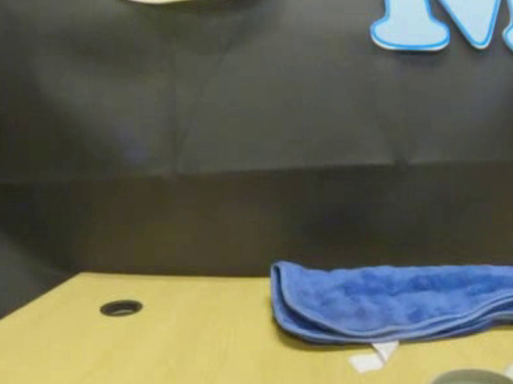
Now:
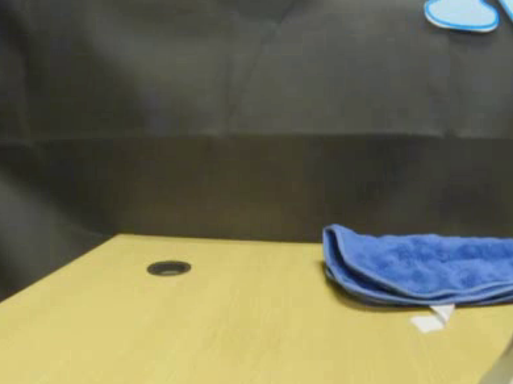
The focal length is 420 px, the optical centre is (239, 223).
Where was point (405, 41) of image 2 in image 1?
[352, 66]
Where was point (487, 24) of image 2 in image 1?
[437, 42]
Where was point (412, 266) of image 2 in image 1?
[357, 302]
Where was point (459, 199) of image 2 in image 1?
[415, 225]
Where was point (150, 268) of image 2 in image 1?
[104, 308]
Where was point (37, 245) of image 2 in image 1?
[4, 284]
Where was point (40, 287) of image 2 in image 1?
[2, 325]
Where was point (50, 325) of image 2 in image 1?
[2, 368]
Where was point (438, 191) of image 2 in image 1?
[392, 219]
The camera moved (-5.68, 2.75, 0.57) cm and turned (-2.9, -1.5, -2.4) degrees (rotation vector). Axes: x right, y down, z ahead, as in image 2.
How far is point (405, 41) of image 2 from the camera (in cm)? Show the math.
In image 1: (352, 66)
Lens distortion: too large to triangulate
Depth by eye: about 53.6 cm
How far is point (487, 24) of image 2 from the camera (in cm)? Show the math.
In image 1: (437, 42)
Lens distortion: too large to triangulate
Depth by eye: about 50.1 cm
